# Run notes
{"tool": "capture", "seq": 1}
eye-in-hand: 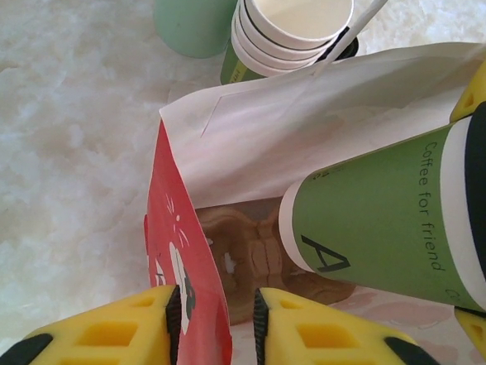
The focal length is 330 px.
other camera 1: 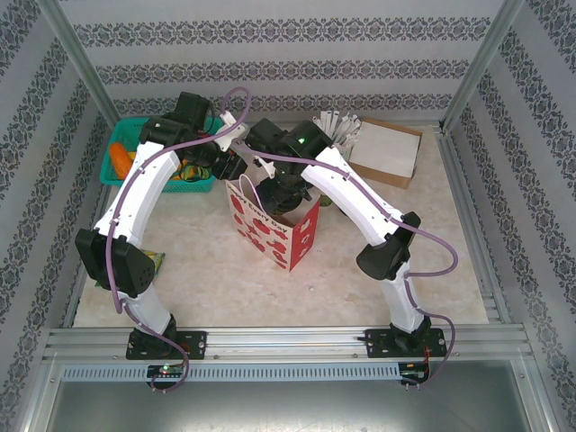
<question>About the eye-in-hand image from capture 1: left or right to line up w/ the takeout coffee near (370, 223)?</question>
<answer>Right for the takeout coffee near (370, 223).</answer>
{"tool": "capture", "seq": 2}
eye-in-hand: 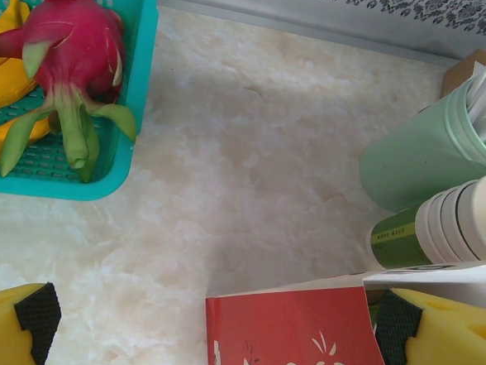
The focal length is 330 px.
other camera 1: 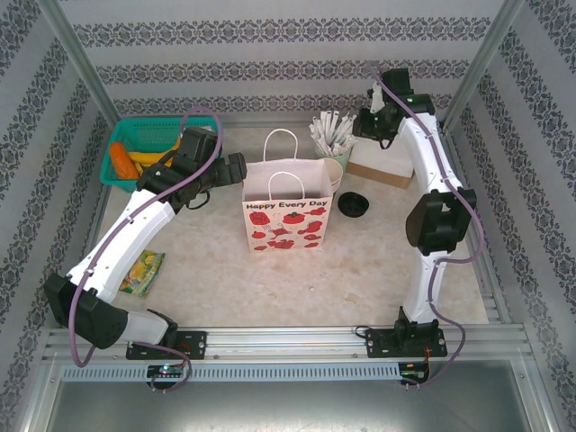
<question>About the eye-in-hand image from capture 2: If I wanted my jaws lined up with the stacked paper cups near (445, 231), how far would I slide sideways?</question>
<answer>0.200 metres right to line up with the stacked paper cups near (445, 231).</answer>
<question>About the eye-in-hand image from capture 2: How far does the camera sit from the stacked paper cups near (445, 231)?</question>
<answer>It's 0.284 metres away.</answer>
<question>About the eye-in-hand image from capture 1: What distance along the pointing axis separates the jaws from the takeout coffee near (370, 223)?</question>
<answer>The takeout coffee near (370, 223): 0.046 metres.</answer>
